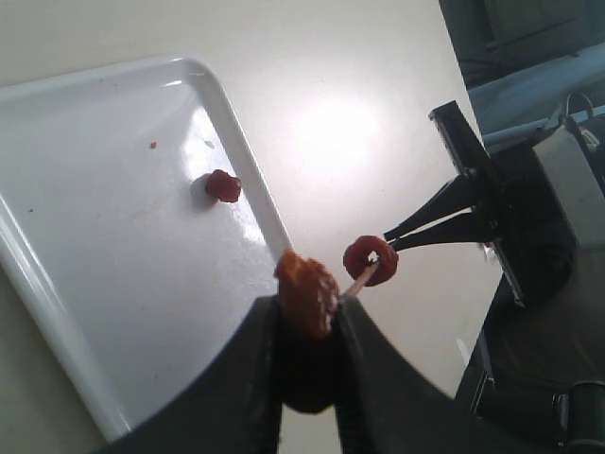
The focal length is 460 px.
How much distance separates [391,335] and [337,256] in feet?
0.400

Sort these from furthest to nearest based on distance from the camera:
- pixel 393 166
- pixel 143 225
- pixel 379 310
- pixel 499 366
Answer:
pixel 499 366 > pixel 393 166 > pixel 379 310 > pixel 143 225

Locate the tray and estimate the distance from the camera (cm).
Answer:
[57,311], 24.5 cm

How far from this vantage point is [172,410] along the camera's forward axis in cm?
6.9

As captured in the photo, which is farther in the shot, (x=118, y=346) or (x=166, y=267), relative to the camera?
(x=166, y=267)

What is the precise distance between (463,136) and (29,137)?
25.7cm

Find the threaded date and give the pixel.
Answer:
(371,259)

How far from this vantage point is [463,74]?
7.562 feet

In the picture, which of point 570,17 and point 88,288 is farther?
point 570,17

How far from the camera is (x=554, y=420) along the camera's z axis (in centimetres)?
53.6

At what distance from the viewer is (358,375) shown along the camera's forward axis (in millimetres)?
79

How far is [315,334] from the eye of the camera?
0.102 meters

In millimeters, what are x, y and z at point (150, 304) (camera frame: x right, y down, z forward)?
(-93, 61, 289)

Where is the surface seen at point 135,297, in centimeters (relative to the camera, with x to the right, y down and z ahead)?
(-10.0, 5.5, 28.2)

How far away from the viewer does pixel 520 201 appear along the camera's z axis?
296 mm

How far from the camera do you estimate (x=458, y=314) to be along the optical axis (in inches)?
25.98

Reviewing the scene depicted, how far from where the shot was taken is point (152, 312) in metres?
0.289

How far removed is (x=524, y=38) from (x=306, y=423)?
12.005 ft

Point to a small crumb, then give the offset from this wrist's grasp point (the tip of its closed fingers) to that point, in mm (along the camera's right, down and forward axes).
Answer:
[152,144], offset (-101, -73, 192)

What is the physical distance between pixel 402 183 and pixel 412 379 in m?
0.534
